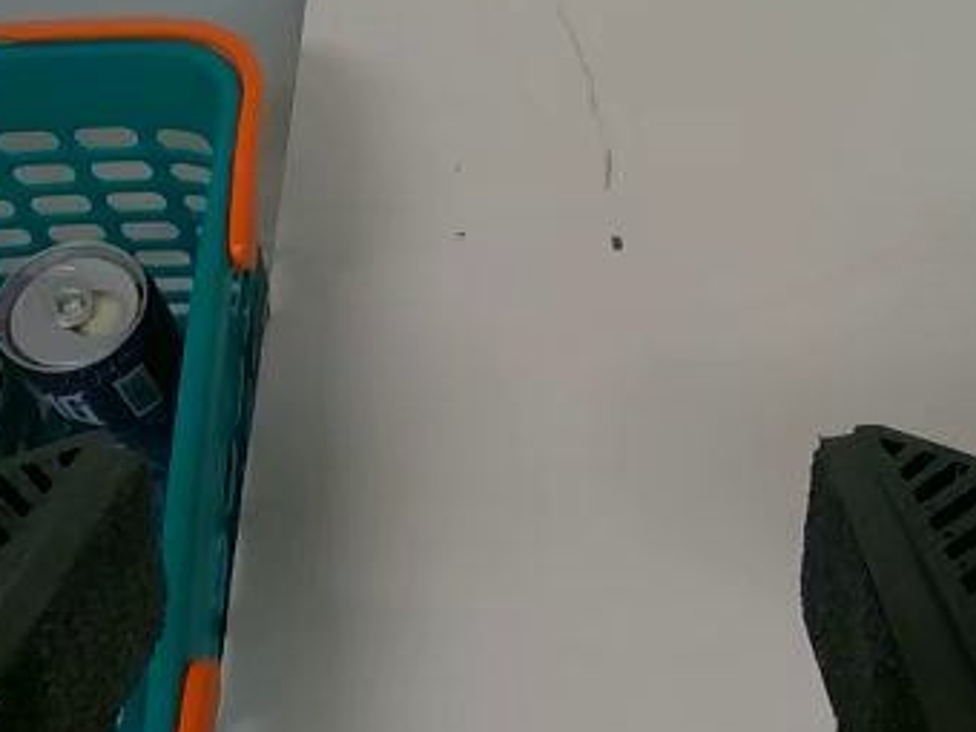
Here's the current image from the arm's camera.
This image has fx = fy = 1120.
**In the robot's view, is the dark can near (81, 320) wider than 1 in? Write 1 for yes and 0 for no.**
1

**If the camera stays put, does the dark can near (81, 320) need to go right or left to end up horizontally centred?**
Right.

